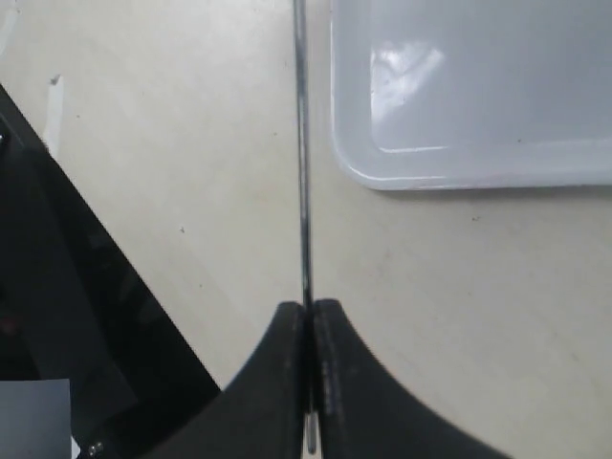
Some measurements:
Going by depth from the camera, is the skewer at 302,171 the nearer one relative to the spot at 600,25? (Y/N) N
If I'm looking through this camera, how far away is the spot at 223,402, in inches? 2.9 in
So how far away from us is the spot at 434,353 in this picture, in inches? 8.5 in
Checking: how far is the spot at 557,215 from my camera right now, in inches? 7.6 in
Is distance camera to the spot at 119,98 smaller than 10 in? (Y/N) N
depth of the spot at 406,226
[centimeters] 22.6 cm
